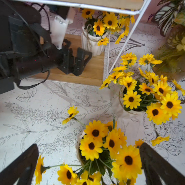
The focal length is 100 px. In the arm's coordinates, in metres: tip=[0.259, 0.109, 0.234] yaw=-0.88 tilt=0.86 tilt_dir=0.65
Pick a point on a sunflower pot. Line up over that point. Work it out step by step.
Sunflower pot: at (97, 147)
Where the gripper would land: (87, 144)
Offset right in the image ≈ 0.017 m
Offset up in the image ≈ -0.004 m
Image right, in the arm's axes = (cos(yaw), sin(yaw)) = (cos(-0.88), sin(-0.88)) = (0.637, -0.771)
Image up, in the arm's axes = (-sin(yaw), cos(yaw)) = (0.771, 0.637)
Move = offset right × image right + offset up × image up = 0.017 × (0.637, -0.771) + (-0.004) × (0.771, 0.637) = (0.008, -0.016) m
Goal = tip + move = (0.259, 0.109) + (0.008, -0.016) = (0.267, 0.093) m
Distance to move = √(0.008² + (-0.016)²) = 0.018 m
Lined up already (within 0.02 m)? 0.018 < 0.02, so yes
